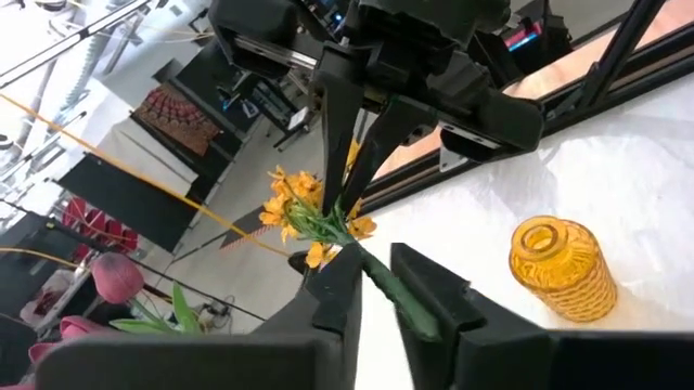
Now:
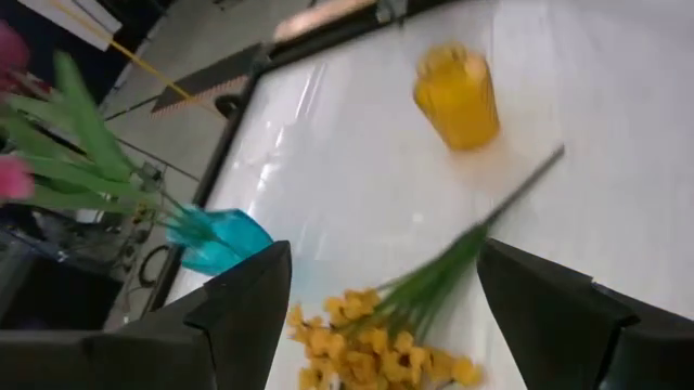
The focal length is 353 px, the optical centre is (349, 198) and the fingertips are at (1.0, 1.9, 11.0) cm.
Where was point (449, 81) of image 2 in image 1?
[555, 261]
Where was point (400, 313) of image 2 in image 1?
out of view
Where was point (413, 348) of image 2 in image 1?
out of view
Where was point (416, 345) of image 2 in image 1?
out of view
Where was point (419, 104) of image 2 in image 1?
[521, 281]
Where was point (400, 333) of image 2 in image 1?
out of view
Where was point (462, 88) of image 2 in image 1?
[571, 267]
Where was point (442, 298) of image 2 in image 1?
out of view
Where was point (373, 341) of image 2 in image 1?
out of view
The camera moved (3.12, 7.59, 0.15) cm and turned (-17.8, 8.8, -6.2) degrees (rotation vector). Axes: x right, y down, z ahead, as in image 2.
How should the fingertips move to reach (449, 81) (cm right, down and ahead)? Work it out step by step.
In image 1: (555, 261)
Lens distortion: small
With the camera's turn undone = (555, 261) rotated by (17.8, -8.8, 6.2) degrees = (484, 167)
Shift in y = 167 - 81 = 86 px
Pixels from centre = 167 - 198 = -31 px
Depth = (focal length · move down - pixels from centre · move ahead) / shift = (353 · 7.59 - (-31) · 0.15) / 86 = (2679.27 - (-4.65)) / 86 = 2683.92 / 86 = 31.2 cm
Right of the camera = (x - centre x) · depth / focal length = (449 - 349) · 31.2 / 353 = 8.8 cm
Down from the camera = (y - centre y) · depth / focal length = (81 - 198) · 31.2 / 353 = -10.3 cm
Offset = (right, down, depth) - fingertips = (8.8, -10.3, 31.2) - (1.0, 1.9, 11.0) = (7.8, -12.2, 20.2) cm
Between the fingers? no
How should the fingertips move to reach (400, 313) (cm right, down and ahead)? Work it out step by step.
In image 1: out of view, so can't triangulate
Depth by eye ≈ 28.4 cm
Right of the camera = (x - centre x) · depth / focal length = (400 - 349) · 28.4 / 353 = 4.1 cm
Down from the camera = (y - centre y) · depth / focal length = (313 - 198) · 28.4 / 353 = 9.3 cm
Offset = (right, down, depth) - fingertips = (4.1, 9.3, 28.4) - (1.0, 1.9, 11.0) = (3.1, 7.4, 17.4) cm
Between the fingers? no
